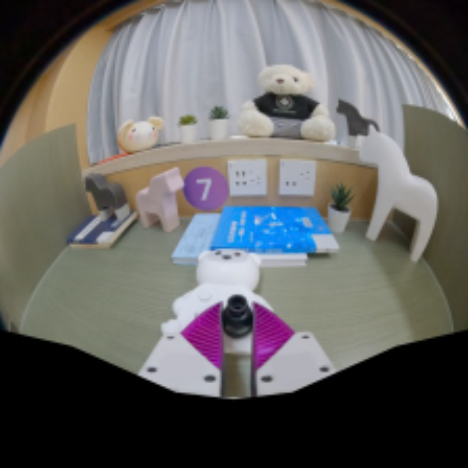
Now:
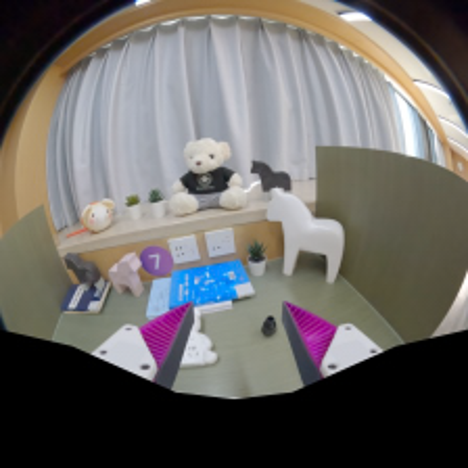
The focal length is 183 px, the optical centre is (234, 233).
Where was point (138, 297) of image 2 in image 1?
[169, 233]
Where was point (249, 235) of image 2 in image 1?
[333, 177]
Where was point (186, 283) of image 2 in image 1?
[243, 221]
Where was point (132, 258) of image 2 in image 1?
[173, 173]
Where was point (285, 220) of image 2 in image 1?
[382, 164]
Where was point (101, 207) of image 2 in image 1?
[146, 125]
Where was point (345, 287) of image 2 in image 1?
[426, 271]
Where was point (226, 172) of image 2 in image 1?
[310, 102]
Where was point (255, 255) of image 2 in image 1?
[340, 203]
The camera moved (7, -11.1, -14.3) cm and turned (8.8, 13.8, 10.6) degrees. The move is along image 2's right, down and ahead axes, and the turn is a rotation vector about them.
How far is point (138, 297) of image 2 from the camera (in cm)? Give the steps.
Match in image 1: (169, 233)
Lens distortion: too large to triangulate
Depth ≈ 51.2 cm
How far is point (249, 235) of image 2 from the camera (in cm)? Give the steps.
Match in image 1: (333, 177)
Lens distortion: too large to triangulate
Depth ≈ 59.1 cm
